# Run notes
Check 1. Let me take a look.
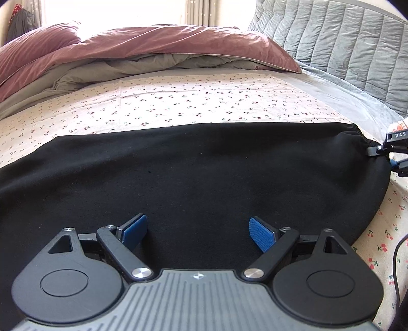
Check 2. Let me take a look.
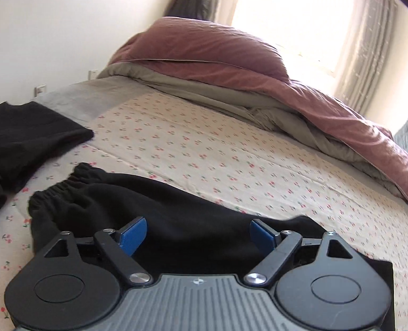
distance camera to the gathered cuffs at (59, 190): 16 cm
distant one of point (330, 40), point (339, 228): point (330, 40)
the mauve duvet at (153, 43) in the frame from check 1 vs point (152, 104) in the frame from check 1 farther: the mauve duvet at (153, 43) in the frame from check 1
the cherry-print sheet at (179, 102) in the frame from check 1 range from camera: 34 cm
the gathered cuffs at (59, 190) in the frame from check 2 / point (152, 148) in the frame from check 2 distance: 22 cm
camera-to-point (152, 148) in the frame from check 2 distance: 36 cm
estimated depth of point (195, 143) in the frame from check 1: 21 cm
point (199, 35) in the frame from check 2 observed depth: 62 cm
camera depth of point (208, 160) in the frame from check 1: 19 cm
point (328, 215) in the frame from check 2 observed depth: 32 cm
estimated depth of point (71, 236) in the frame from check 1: 8 cm
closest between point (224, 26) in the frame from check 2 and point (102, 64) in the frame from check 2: point (224, 26) in the frame from check 2
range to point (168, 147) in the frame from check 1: 20 cm
